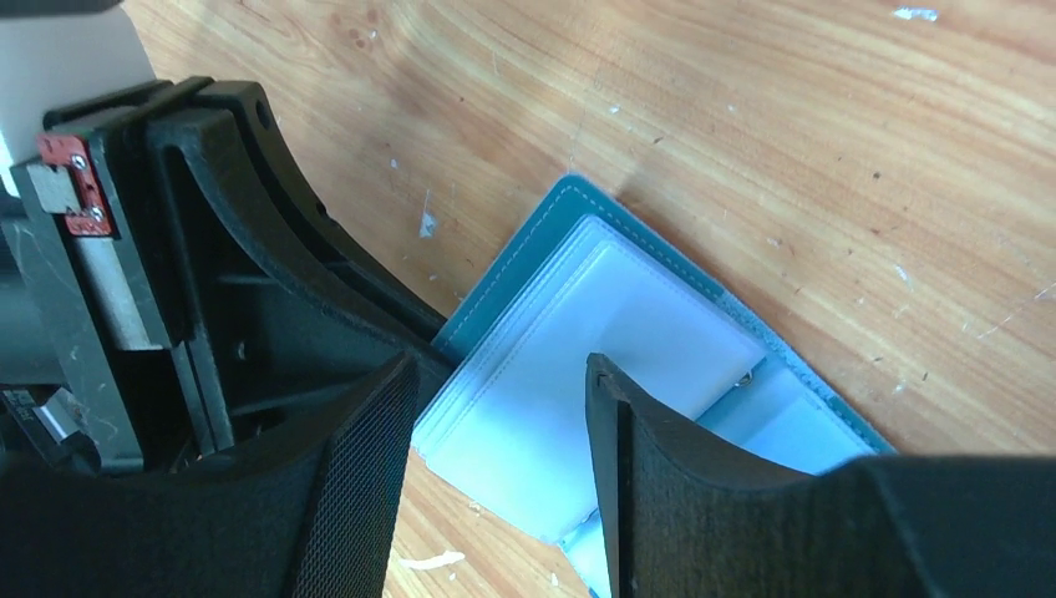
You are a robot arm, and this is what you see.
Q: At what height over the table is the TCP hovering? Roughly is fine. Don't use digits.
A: forty-two millimetres
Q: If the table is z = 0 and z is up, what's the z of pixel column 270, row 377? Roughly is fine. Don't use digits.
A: sixty-eight millimetres
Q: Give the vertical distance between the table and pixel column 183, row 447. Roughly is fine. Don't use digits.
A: eighty-six millimetres
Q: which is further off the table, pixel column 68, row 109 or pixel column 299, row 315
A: pixel column 68, row 109
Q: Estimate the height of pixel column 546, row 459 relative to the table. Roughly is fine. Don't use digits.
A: thirty millimetres
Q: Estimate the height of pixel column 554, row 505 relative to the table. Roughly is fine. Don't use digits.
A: twenty-five millimetres
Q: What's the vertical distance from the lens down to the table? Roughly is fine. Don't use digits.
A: one hundred seventy-two millimetres
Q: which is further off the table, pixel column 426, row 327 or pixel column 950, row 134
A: pixel column 426, row 327
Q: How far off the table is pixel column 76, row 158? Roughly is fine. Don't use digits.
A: one hundred seventeen millimetres
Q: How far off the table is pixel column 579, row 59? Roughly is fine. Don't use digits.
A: zero millimetres
